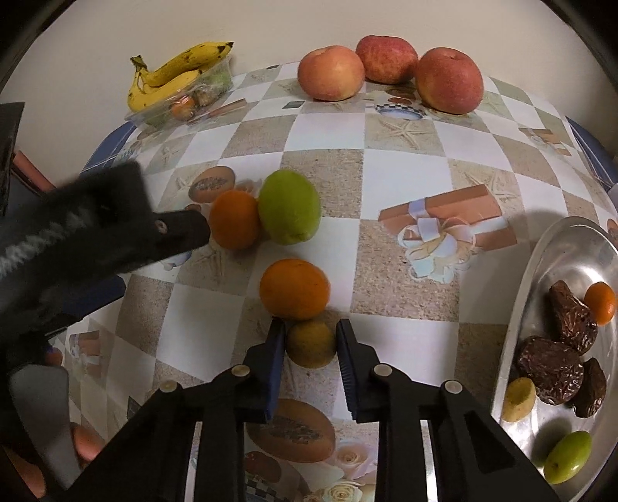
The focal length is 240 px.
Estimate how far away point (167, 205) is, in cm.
20.0
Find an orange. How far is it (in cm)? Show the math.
Pixel: (294, 290)
Edges: (259, 284), (329, 294)
Span in pixels = sqrt((329 - 259)^2 + (294 - 284)^2) = 71 px
Actual span: about 3.5 cm
Depth = focal length * actual span / span in pixels = 240 * 3.5 / 71 = 11.8 cm
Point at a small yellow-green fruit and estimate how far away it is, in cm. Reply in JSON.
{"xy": [309, 342], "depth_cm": 11.0}
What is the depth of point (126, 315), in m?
0.164
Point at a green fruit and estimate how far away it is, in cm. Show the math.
Pixel: (288, 202)
Edges: (259, 213), (319, 198)
Span in pixels = sqrt((319 - 259)^2 + (213 - 198)^2) = 62 px
Actual span: about 3.6 cm
Depth = focal length * actual span / span in pixels = 240 * 3.6 / 62 = 13.9 cm
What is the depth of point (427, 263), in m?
0.131
